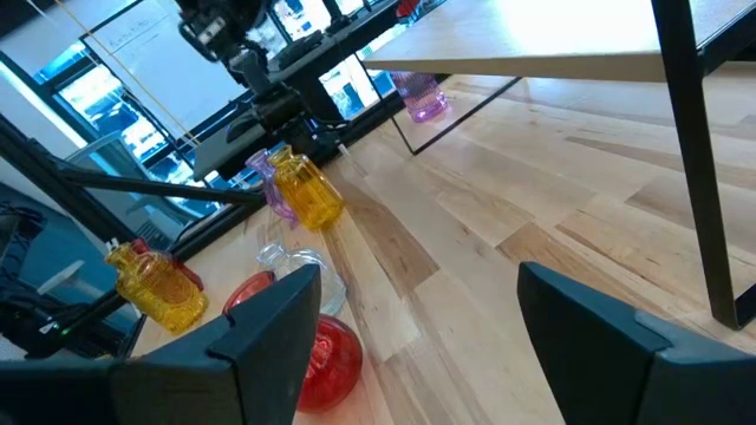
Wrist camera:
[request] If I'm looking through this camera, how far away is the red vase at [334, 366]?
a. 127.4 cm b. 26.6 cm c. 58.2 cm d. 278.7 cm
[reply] b.
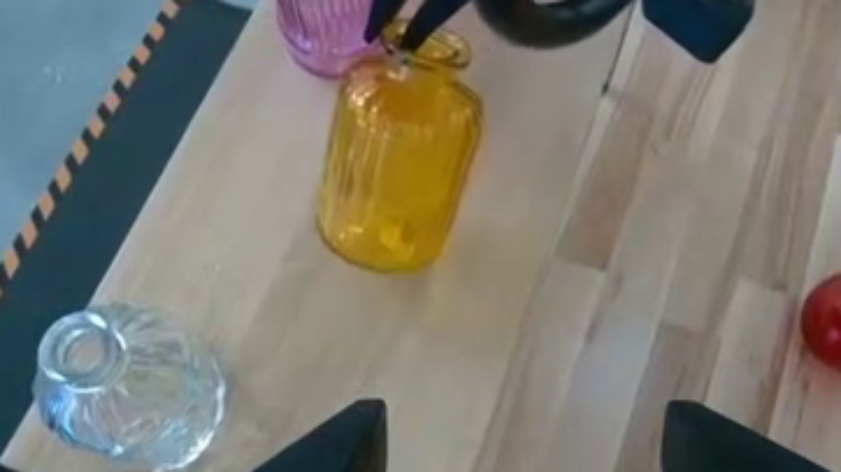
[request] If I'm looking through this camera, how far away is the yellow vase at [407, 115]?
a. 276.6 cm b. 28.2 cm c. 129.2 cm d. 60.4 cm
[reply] b.
